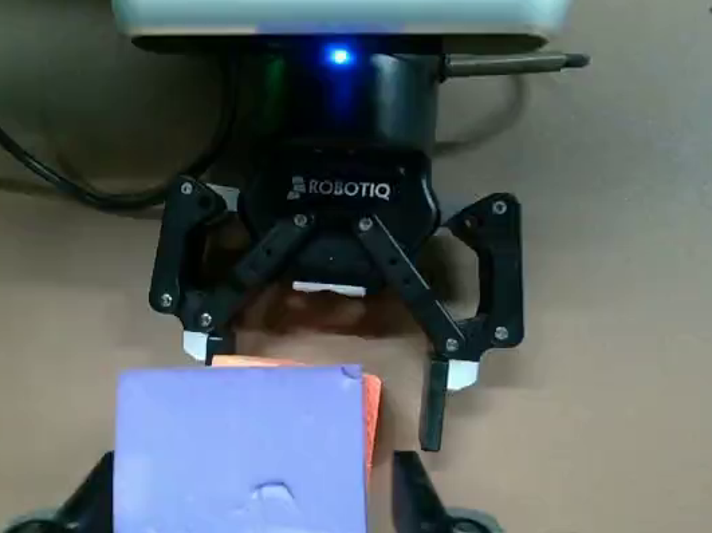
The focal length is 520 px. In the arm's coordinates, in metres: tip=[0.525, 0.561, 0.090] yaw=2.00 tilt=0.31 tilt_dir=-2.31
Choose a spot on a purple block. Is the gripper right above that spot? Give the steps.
Purple block: at (240, 480)
Spot straight below the gripper: (265, 462)
Error right in the image ≈ -0.001 m
Error up in the image ≈ 0.000 m
Image right, in the arm's axes = (cos(yaw), sin(yaw)) = (cos(2.00), sin(2.00)) = (-0.416, 0.909)
Image up, in the arm's axes = (-sin(yaw), cos(yaw)) = (-0.909, -0.416)
Move = error right * image right + error up * image up = -0.001 * (-0.416, 0.909) + 0.000 * (-0.909, -0.416) = (0.000, -0.001) m
Target = tip + move = (0.525, 0.561) + (0.000, -0.001) = (0.525, 0.560) m
Distance to move = sqrt(0.000^2 + (-0.001)^2) = 0.001 m
Lined up (within 0.02 m)? 0.001 < 0.02, so yes
